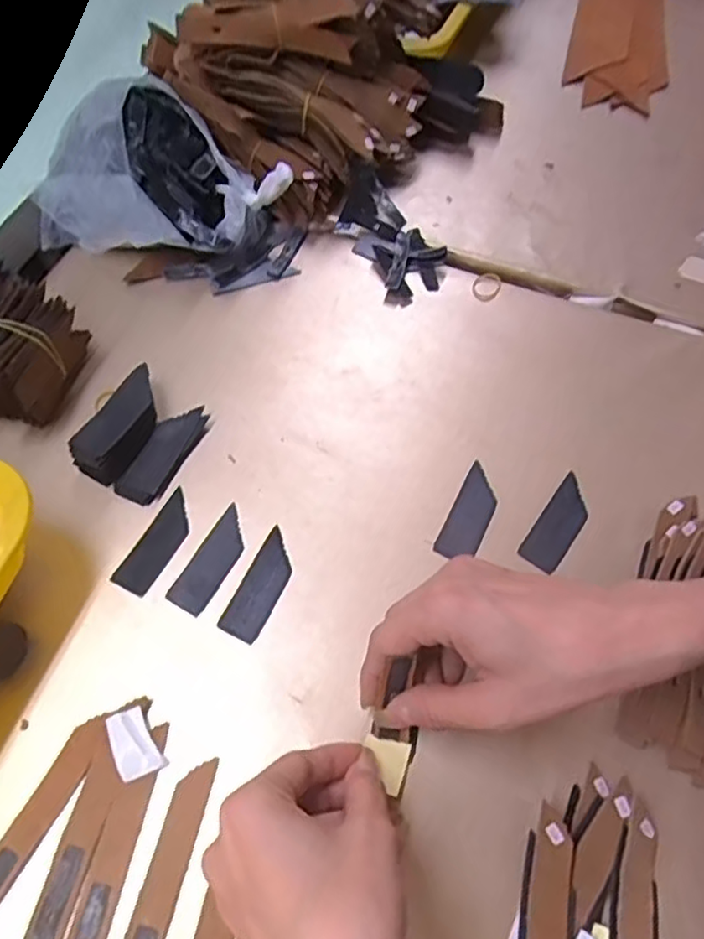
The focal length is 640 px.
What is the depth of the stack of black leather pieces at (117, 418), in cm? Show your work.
Endpoints: (149, 378), (73, 462)
Physical size ≈ 7.1 cm
Size in pixels = √((149 − 73)² + (462 − 378)²) = 113 px
Depth = focal length × physical size ÷ size in pixels = 640 × 7.1 ÷ 113 = 40.2 cm
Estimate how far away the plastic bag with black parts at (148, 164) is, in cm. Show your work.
Endpoints: (44, 177), (294, 177)
Physical size ≈ 18.0 cm
Size in pixels = 294 − 44 = 250 px
Depth = focal length × physical size ÷ size in pixels = 640 × 18.0 ÷ 250 = 46.1 cm
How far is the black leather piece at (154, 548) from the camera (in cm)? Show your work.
Endpoints: (182, 493), (115, 584)
Physical size ≈ 6.6 cm
Size in pixels = √((182 − 115)² + (584 − 493)²) = 113 px
Depth = focal length × physical size ÷ size in pixels = 640 × 6.6 ÷ 113 = 37.4 cm
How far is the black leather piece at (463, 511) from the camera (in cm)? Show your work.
Endpoints: (480, 464), (437, 554)
Physical size ≈ 6.0 cm
Size in pixels = √((480 − 437)² + (554 − 464)²) = 100 px
Depth = focal length × physical size ÷ size in pixels = 640 × 6.0 ÷ 100 = 38.4 cm
